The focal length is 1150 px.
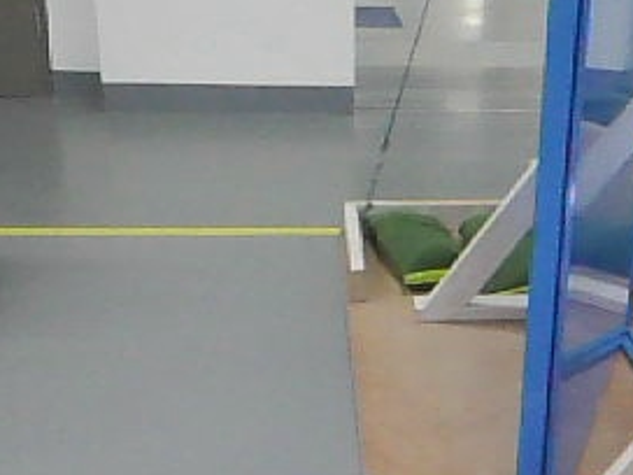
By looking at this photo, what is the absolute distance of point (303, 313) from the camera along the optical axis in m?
2.79

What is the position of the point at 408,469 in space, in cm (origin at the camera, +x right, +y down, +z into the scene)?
(16.4, 41.7, 205.1)

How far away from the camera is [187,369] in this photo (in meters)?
2.50

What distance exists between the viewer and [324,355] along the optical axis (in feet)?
8.39

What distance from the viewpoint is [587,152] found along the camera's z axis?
5.267 feet

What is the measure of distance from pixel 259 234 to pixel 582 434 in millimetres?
1537

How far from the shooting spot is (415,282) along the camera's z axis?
285.1 centimetres

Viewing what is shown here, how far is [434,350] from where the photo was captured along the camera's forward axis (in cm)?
253.5

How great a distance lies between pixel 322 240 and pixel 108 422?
46.52 inches

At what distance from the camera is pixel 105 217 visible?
11.528 feet

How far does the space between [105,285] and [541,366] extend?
63.86 inches

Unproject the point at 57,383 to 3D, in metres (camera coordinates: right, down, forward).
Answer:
(-0.537, 0.305, 2.442)

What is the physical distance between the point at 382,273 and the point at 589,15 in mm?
1576

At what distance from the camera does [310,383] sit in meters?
2.43

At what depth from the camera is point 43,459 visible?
2.13 meters

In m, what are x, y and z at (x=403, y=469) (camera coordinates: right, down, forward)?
(0.156, 0.417, 2.052)

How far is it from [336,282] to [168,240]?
1.898 ft
